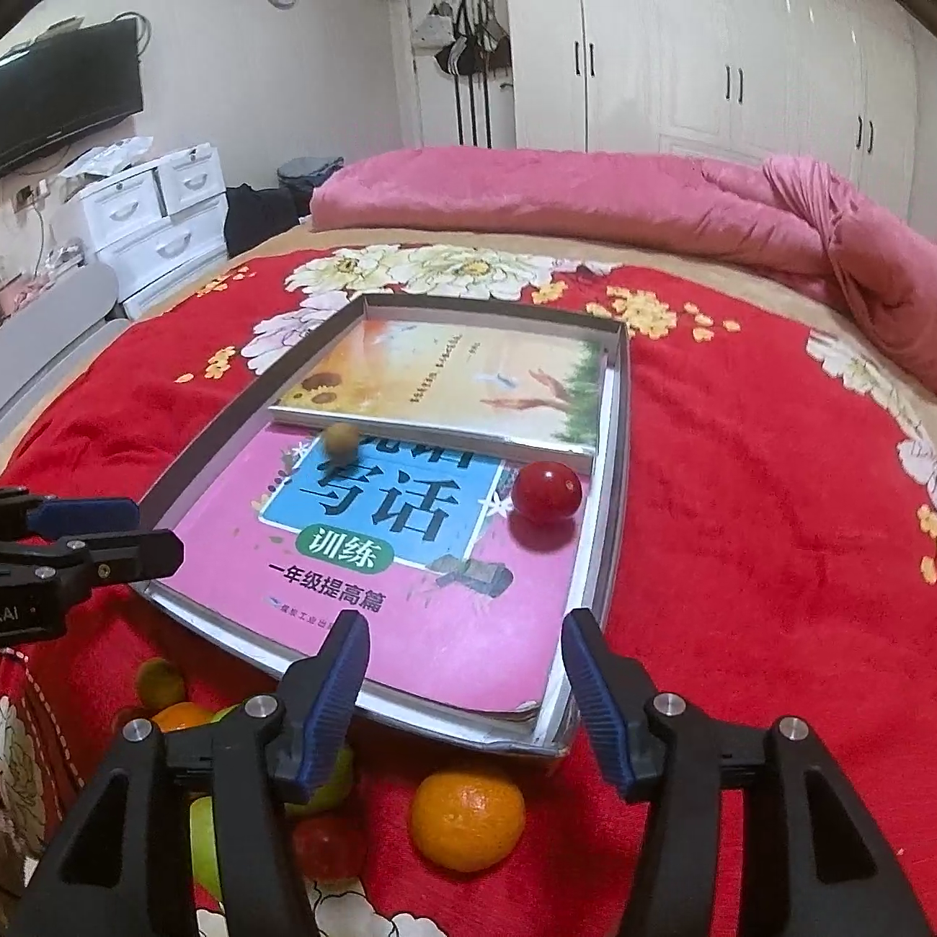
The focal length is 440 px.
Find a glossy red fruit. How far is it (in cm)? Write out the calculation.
Pixel: (547, 489)
Opposite edges: (512, 492), (582, 492)
Size in pixels = 582 − 512 = 70 px
Real size ≈ 3.2 cm
Distance = focal length × real size / size in pixels = 440 × 3.2 / 70 = 20.1 cm
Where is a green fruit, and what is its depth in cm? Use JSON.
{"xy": [327, 801], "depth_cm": 12.0}
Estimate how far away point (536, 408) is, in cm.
25.6
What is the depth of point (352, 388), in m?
0.279
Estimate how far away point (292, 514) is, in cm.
21.8
